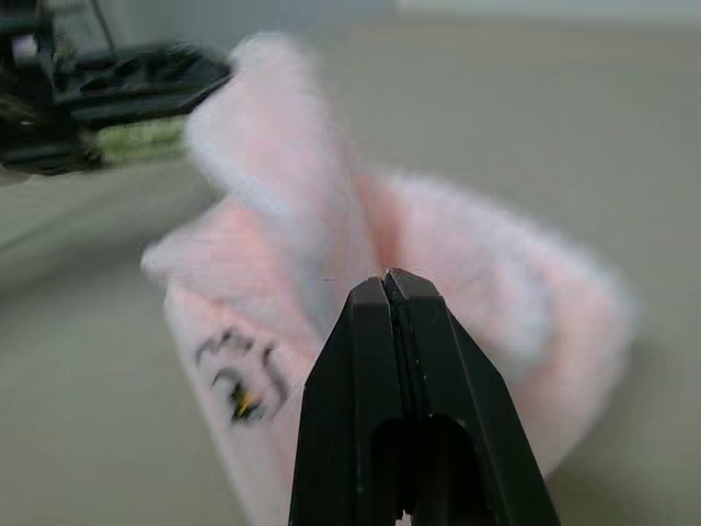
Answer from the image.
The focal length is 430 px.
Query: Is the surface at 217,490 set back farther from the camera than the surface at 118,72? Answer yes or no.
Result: no
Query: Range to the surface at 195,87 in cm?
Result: 17.5 cm
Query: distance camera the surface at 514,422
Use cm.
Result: 6.0 cm
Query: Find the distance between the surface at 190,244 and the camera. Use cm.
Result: 15.6 cm
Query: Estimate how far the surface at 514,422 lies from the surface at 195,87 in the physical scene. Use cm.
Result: 17.0 cm
